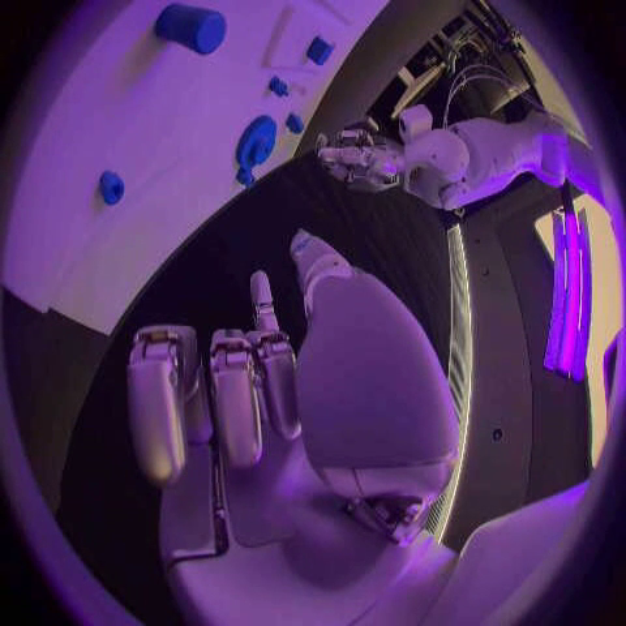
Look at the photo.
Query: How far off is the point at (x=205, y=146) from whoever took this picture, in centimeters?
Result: 11.6 cm
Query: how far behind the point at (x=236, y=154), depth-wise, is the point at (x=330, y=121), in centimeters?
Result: 15.6 cm
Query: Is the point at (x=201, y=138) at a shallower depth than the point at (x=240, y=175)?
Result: yes
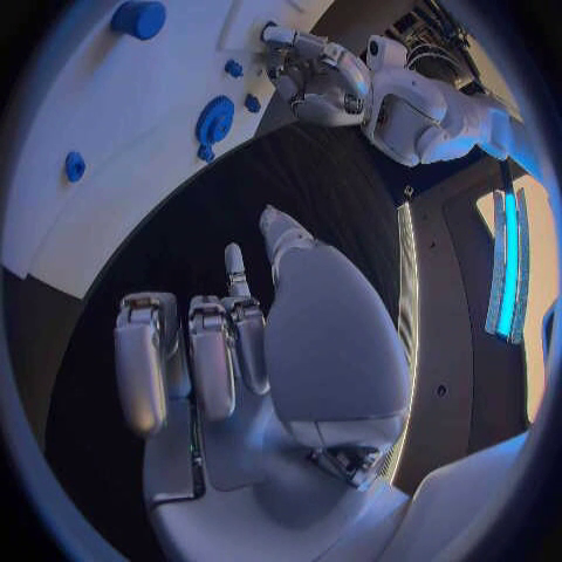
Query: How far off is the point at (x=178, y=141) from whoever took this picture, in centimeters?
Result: 13.6 cm
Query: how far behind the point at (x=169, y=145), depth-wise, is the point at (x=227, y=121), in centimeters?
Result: 3.4 cm
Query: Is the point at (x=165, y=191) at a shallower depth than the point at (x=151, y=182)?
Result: no
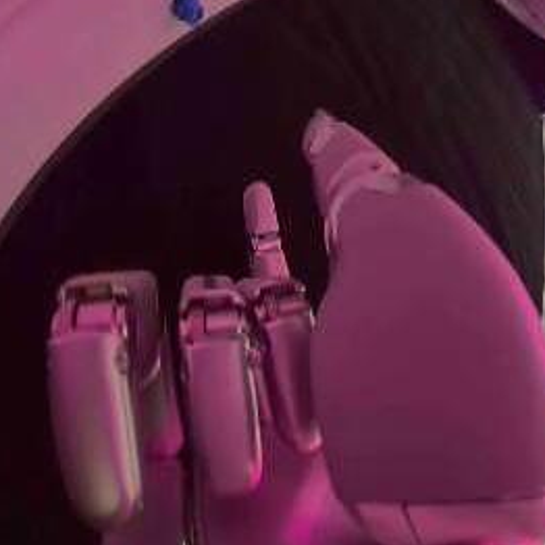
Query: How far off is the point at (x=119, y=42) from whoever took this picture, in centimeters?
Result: 16.6 cm
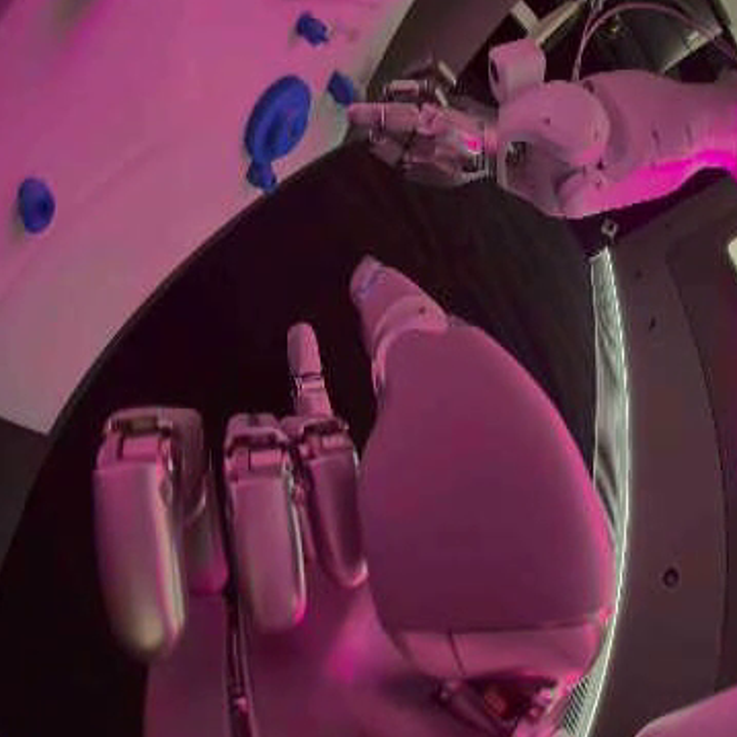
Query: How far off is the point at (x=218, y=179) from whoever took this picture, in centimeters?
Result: 17.5 cm
